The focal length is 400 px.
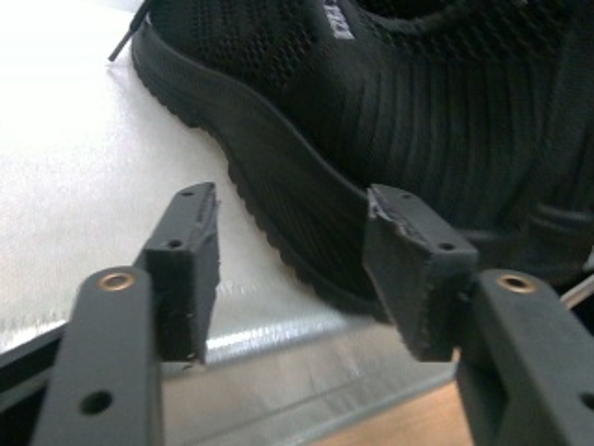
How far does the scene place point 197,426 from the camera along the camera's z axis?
0.905ft

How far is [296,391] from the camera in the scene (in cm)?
32.7

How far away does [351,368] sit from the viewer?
36.4cm

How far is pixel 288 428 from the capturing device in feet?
0.990

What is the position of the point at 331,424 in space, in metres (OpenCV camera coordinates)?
(0.027, 0.159, 0.319)

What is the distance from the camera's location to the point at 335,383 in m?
0.346

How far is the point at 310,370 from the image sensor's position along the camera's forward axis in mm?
345

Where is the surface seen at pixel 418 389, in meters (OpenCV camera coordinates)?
(0.111, 0.153, 0.380)

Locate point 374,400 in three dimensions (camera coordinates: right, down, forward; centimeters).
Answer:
(6.5, 15.2, 35.1)

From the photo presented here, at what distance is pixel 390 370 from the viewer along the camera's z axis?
38.1 cm

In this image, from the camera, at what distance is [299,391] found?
12.90 inches

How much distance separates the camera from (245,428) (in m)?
0.289
